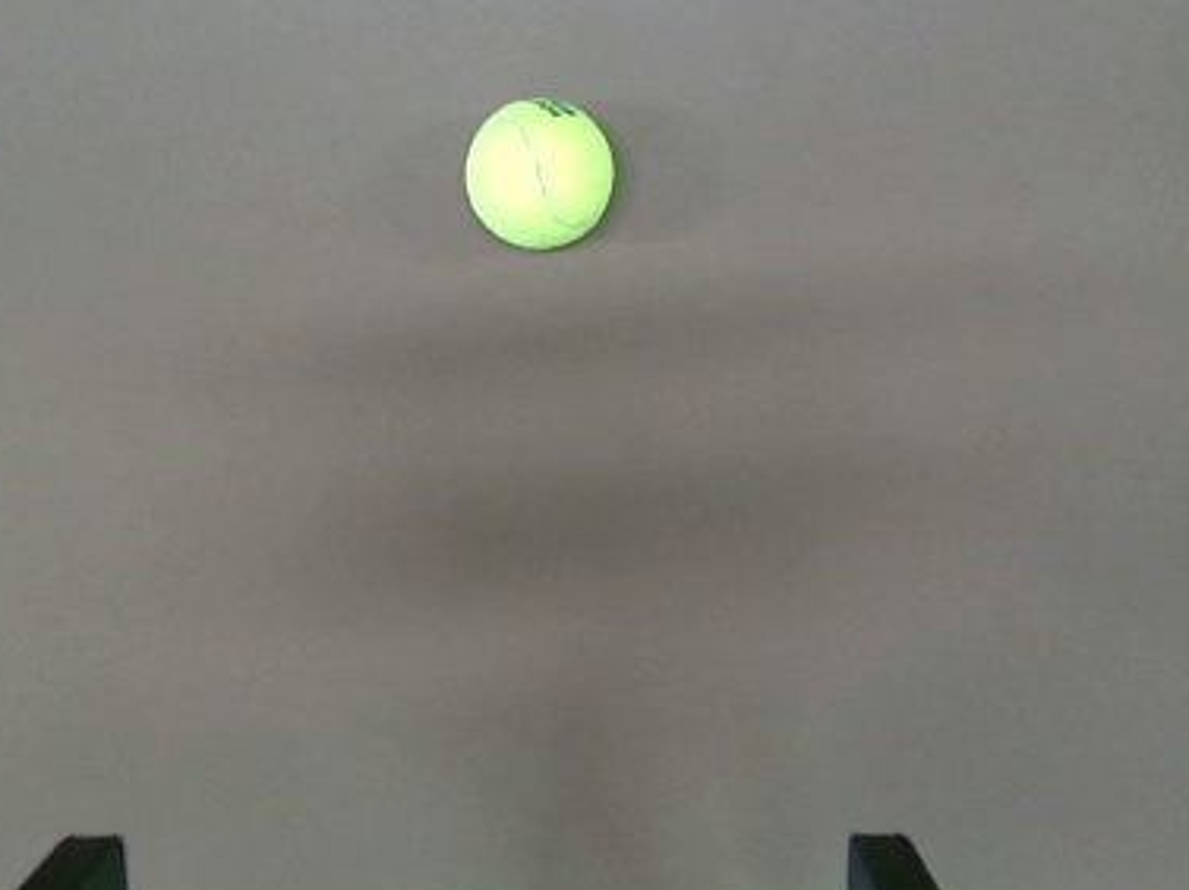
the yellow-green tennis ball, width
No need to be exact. approx. 63 millimetres
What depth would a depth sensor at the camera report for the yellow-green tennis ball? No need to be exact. approx. 519 millimetres
